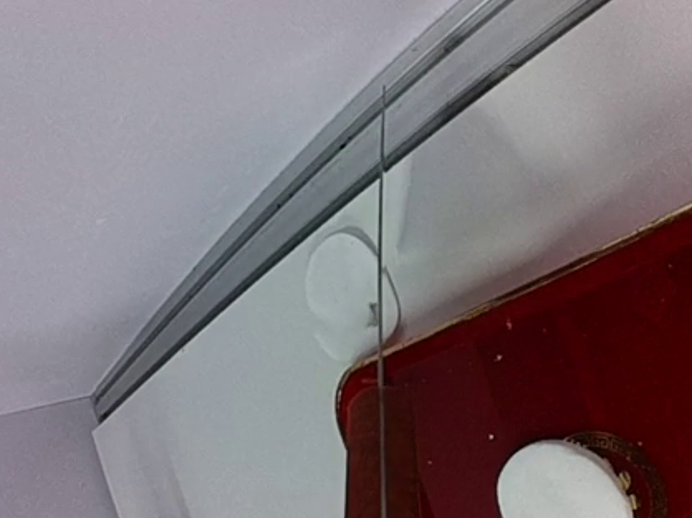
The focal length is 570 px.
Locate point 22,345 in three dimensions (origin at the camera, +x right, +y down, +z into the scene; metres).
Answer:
(-0.329, 0.080, 0.511)

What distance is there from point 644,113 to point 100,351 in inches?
24.74

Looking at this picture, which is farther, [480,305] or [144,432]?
[144,432]

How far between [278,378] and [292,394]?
15 mm

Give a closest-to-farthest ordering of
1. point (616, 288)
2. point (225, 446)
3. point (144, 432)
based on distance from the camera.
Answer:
point (616, 288) → point (225, 446) → point (144, 432)

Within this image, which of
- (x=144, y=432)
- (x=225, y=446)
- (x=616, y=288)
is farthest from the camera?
(x=144, y=432)

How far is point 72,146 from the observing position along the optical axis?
26.4 cm

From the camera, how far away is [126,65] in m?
0.225

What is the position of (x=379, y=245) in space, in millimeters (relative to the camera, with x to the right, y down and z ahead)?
(16, -6, 276)

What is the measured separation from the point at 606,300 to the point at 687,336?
33 mm

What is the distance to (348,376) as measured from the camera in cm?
30.1

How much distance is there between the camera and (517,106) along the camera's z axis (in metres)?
0.209

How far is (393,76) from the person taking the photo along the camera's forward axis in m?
0.281

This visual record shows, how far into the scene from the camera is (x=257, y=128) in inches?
12.22

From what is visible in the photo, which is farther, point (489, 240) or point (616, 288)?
point (489, 240)

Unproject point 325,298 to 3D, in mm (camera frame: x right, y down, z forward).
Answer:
(-11, 22, 310)

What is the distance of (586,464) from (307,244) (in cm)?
19.1

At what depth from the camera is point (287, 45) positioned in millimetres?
252

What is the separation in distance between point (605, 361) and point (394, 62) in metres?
0.179

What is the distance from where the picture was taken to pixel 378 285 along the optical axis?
0.276 m

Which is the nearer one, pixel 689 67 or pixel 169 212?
pixel 689 67

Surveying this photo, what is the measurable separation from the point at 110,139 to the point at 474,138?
17.8 centimetres

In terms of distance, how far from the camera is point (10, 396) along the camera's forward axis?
2.242 ft
